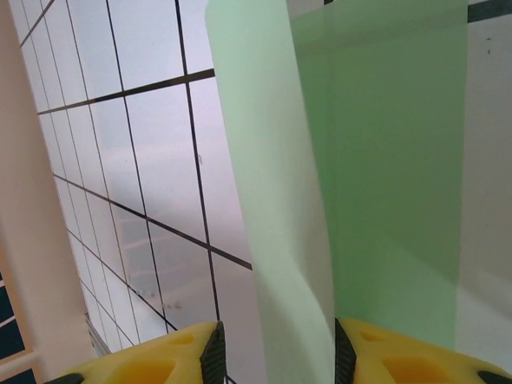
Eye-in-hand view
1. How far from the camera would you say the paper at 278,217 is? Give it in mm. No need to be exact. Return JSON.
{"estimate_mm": 157}
